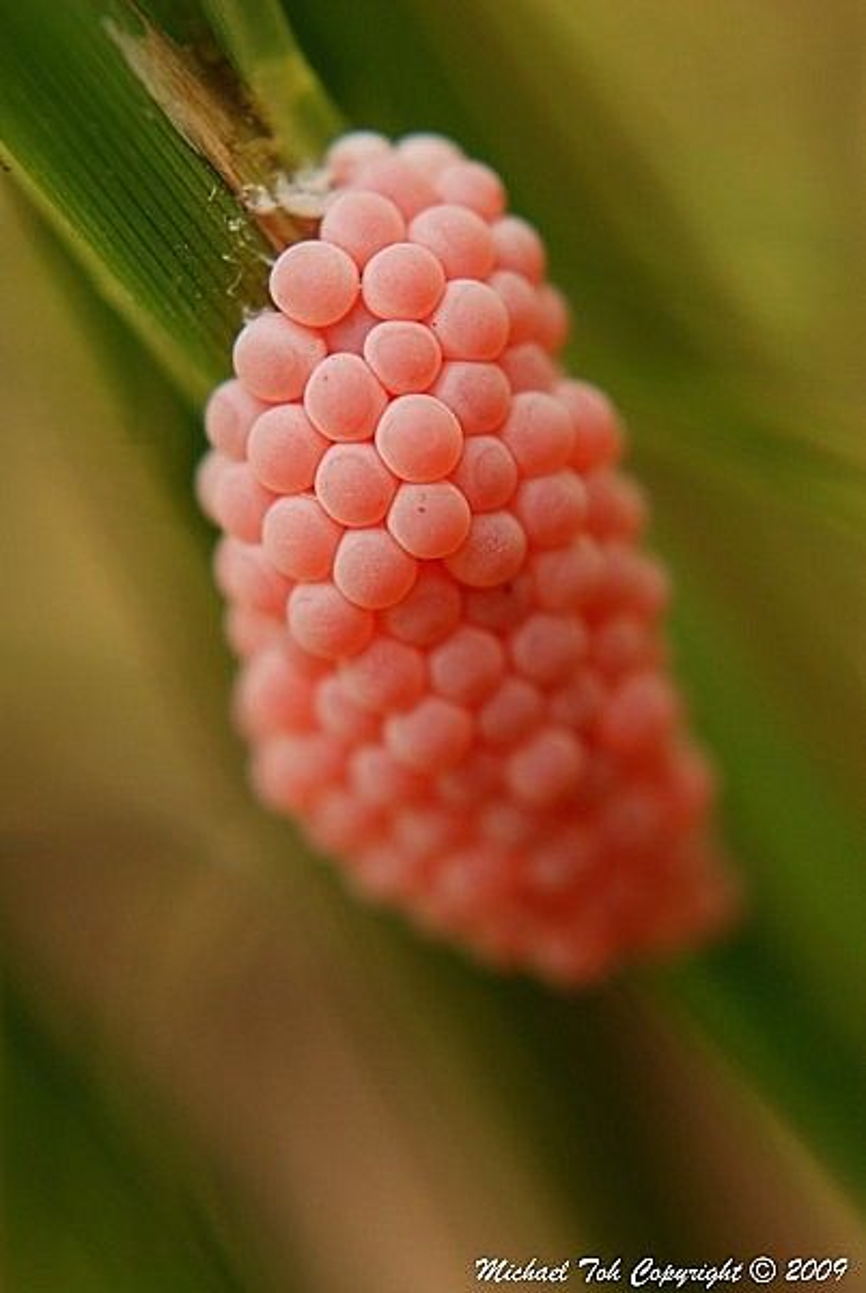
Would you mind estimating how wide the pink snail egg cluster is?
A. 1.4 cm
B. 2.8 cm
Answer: A. 1.4 cm
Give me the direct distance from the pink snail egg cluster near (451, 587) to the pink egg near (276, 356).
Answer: 1.0 cm
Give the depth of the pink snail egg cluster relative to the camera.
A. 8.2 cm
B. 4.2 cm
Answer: A. 8.2 cm
